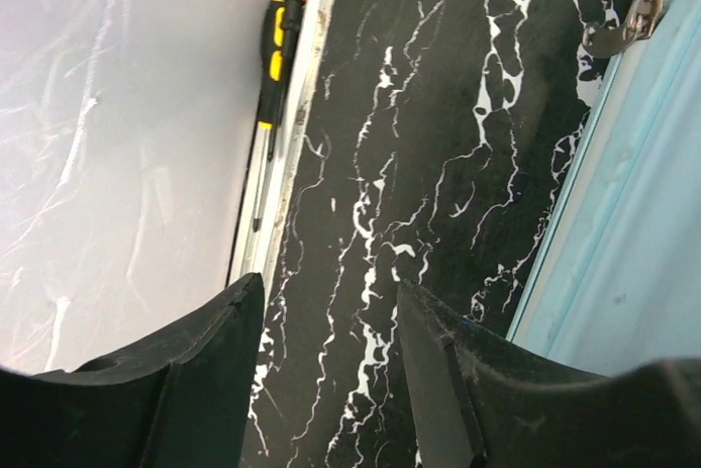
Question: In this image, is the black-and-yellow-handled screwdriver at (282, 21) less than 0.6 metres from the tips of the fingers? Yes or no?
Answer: Yes

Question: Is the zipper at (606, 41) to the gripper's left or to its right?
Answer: right

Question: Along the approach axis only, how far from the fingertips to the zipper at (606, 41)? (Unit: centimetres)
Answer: 15.7

